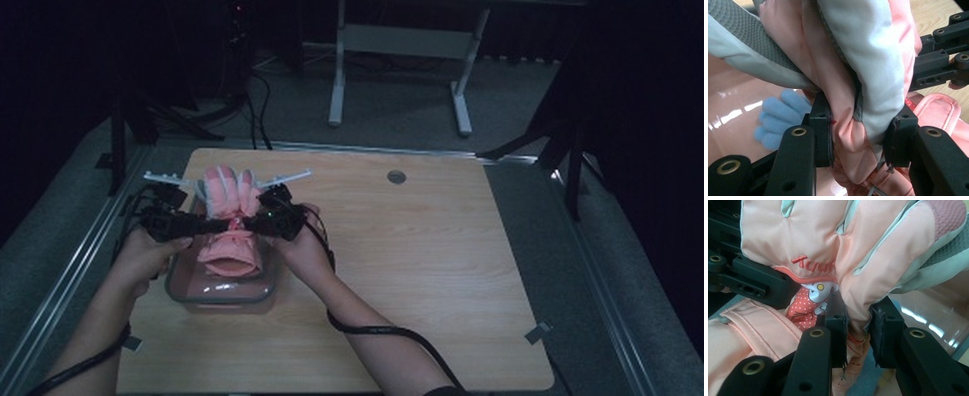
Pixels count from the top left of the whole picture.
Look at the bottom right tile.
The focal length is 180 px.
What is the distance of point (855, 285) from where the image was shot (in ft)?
0.270

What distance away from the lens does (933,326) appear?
214 millimetres

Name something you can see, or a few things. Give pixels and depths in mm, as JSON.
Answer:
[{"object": "glove", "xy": [821, 233], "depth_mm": 84}]

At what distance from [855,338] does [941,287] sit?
0.614 feet

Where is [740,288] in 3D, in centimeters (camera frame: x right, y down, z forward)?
(-5.8, -0.6, 10.5)

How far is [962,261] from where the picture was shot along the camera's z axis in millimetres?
76

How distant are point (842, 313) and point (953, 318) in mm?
189

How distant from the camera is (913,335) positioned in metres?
0.069

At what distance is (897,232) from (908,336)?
4.1 centimetres

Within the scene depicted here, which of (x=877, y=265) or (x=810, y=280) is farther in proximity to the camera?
(x=810, y=280)

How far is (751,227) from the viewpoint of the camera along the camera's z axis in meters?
0.107

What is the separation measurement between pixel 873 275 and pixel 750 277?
7.5 centimetres

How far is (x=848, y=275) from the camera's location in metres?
0.086

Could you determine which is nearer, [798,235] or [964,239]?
[964,239]

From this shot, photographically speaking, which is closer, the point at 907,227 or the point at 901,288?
the point at 907,227

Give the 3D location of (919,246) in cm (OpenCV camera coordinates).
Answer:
(3.1, -2.0, 6.8)

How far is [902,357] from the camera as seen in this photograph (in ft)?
0.235

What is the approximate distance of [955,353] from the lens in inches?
4.79
